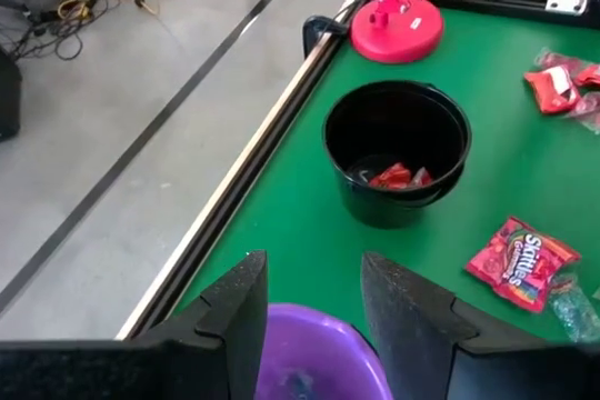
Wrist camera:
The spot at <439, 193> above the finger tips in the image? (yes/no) Yes.
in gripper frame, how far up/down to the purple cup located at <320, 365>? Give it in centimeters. The gripper should go 19.5 cm down.
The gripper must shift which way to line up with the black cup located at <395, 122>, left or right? Looks like right.
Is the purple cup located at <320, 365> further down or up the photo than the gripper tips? The purple cup located at <320, 365> is further down in the photo.
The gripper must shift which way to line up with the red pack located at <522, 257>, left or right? Looks like right.
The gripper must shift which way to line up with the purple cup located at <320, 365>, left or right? Looks like right.
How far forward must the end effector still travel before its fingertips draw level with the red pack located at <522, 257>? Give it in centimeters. Something like 24.0 cm.
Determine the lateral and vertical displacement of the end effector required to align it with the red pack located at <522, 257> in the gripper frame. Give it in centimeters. Shift 24.3 cm right and 12.7 cm down.
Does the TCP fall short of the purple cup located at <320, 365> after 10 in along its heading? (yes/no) no
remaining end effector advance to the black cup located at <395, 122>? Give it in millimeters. 351 mm forward.
